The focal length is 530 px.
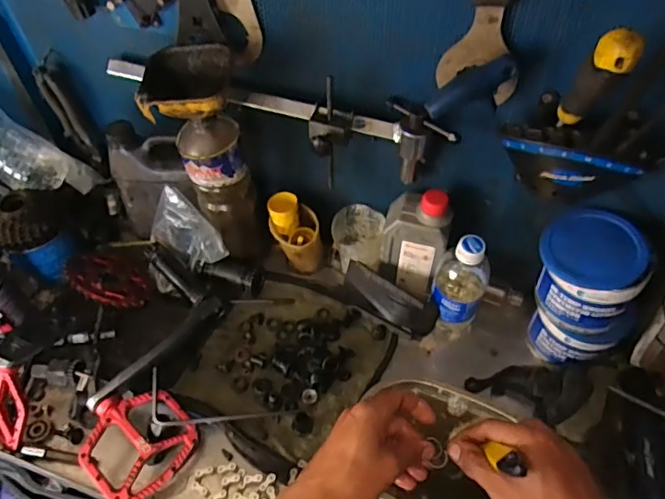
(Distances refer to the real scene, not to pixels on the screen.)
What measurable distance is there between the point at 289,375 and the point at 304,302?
0.115 meters

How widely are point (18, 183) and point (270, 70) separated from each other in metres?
0.444

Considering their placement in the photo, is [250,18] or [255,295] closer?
[250,18]

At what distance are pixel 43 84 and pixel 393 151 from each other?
497 mm

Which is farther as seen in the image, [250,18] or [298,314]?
[298,314]

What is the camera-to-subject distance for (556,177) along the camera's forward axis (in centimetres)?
53.0

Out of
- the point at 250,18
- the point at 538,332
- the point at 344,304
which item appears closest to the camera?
the point at 250,18

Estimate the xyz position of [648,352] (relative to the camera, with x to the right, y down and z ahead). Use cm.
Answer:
(35.4, 11.6, 59.4)

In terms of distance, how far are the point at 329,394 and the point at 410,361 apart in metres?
0.117

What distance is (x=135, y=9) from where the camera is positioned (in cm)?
57.2

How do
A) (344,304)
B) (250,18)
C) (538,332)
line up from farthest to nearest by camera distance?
(344,304) → (538,332) → (250,18)

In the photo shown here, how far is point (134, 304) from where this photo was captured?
0.717 meters

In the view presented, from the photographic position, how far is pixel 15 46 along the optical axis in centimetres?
71.5

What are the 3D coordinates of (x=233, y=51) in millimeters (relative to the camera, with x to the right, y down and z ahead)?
(-109, -218, 581)

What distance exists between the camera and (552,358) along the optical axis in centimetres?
65.4

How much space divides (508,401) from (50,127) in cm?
76.0

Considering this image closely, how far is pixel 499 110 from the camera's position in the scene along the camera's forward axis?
0.535 m

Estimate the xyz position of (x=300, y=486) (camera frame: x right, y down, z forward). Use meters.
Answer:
(-0.026, 0.195, 0.436)

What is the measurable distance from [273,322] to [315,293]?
0.232 ft

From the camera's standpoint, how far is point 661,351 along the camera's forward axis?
0.582 meters

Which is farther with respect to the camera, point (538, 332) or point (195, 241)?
point (195, 241)

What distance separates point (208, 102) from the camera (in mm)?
533

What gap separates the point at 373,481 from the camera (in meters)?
0.444
